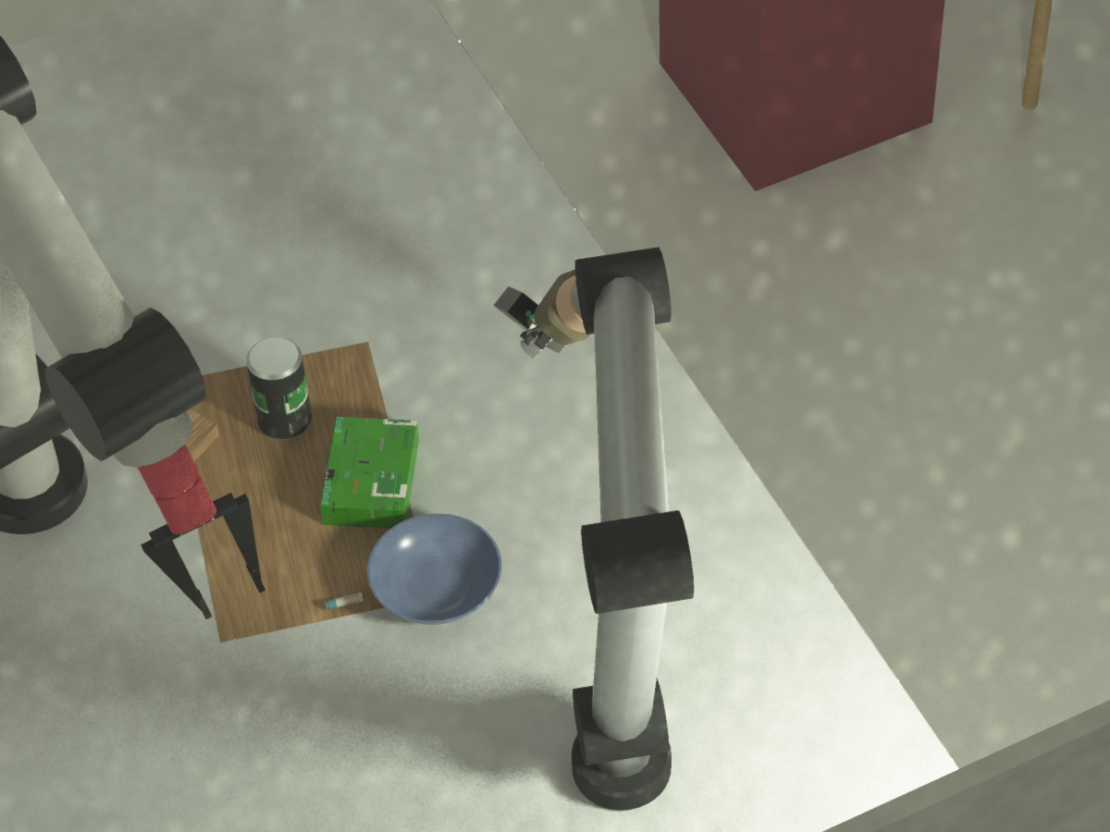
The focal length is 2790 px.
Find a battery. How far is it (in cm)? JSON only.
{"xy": [344, 601], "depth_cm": 322.3}
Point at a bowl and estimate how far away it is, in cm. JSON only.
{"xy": [434, 568], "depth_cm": 325.4}
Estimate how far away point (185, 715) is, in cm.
314.5
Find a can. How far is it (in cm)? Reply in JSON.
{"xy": [278, 387], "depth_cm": 330.6}
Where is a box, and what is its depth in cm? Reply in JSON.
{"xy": [369, 472], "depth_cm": 330.4}
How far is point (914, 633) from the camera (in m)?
4.195
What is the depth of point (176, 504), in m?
2.747
